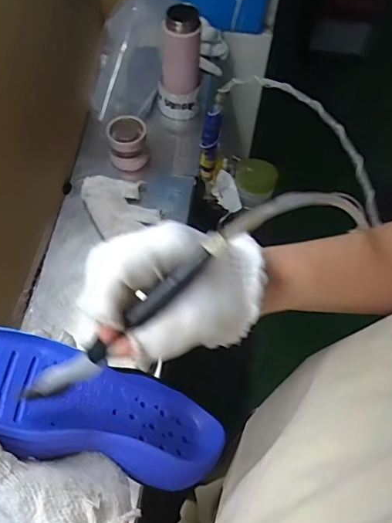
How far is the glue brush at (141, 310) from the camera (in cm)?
29.4
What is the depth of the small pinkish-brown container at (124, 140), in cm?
80.7
